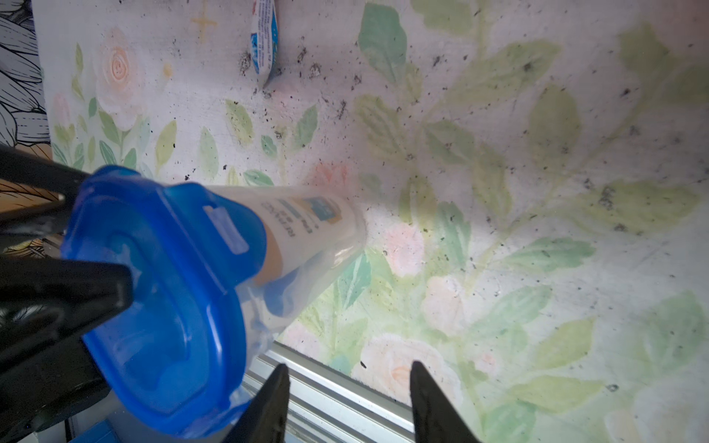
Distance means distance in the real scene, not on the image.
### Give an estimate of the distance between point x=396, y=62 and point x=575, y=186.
137 mm

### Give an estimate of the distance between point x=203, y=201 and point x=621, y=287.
236 mm

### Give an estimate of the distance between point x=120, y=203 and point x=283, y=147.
147 mm

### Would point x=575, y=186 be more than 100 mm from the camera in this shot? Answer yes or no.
Yes

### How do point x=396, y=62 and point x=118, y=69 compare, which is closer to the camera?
Point x=396, y=62

